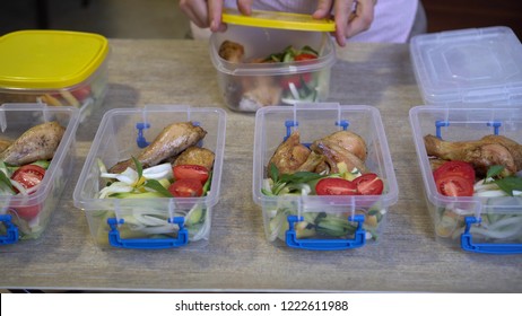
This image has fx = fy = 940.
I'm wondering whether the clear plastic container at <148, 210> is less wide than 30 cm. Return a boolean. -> true
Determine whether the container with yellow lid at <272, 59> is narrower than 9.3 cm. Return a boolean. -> false
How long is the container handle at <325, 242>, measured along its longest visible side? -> 8.5 cm
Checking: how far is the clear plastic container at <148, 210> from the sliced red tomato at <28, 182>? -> 15.4 cm
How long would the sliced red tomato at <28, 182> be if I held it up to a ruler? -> 6.1 cm
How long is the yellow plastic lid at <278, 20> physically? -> 14.5 cm
